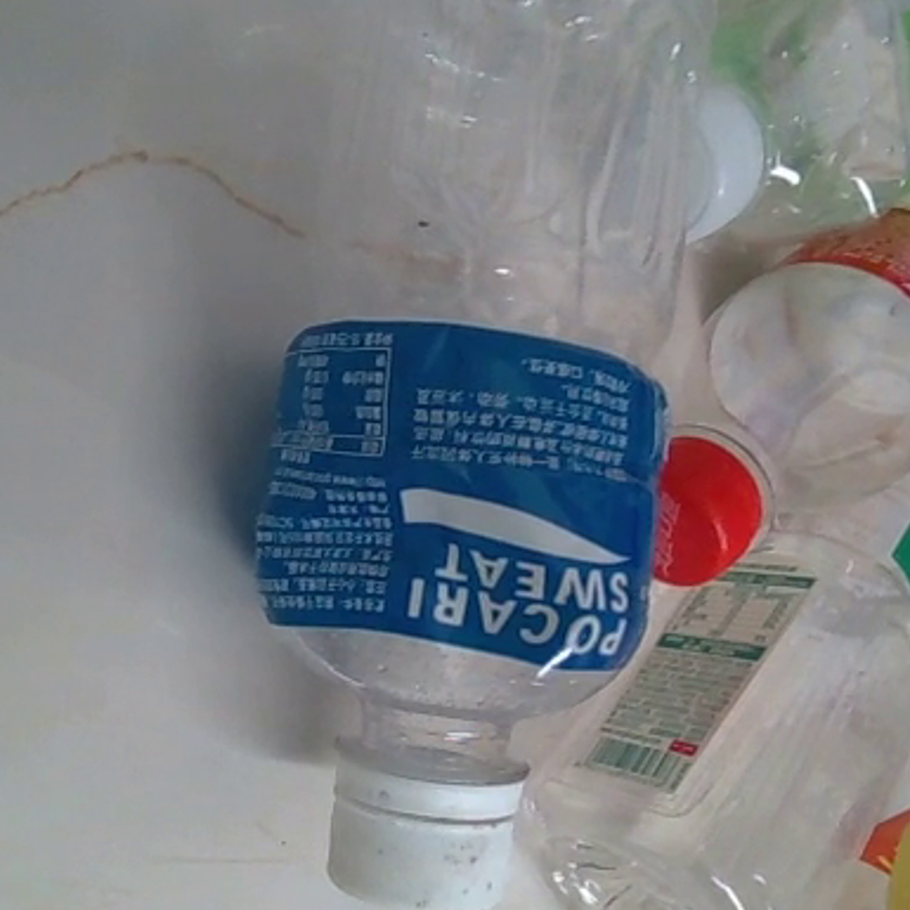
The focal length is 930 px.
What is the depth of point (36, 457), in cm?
14.1
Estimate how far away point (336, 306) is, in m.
0.14
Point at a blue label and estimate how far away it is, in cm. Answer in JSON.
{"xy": [469, 471], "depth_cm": 12.9}
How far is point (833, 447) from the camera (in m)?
0.21
